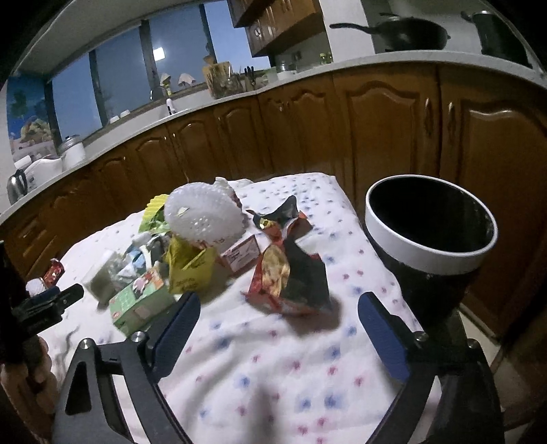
the surface at (218, 300) distance from the surface at (394, 130) = 67 cm
distance from camera to the surface at (218, 300) = 21 cm
the surface at (197, 104) z distance from camera = 157 cm
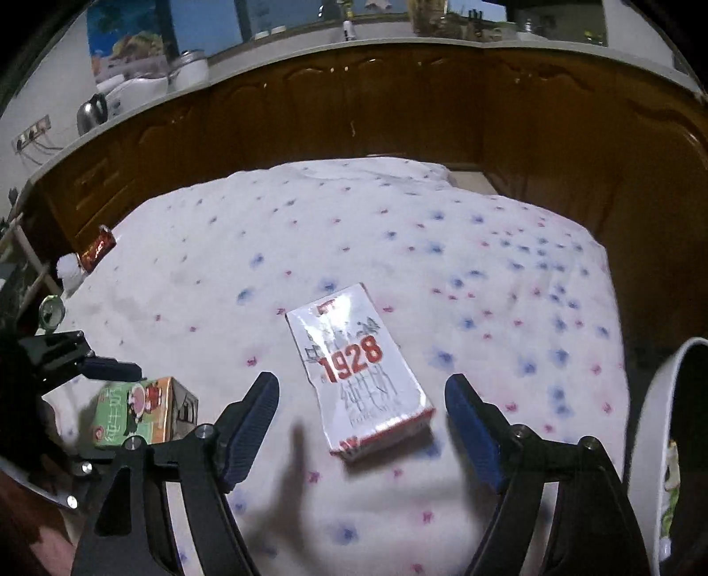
the surface at (344, 102) distance from the surface at (203, 189) = 106 cm
distance from camera to the surface at (203, 189) = 40 cm
the surface at (194, 388) z distance from camera = 16 cm
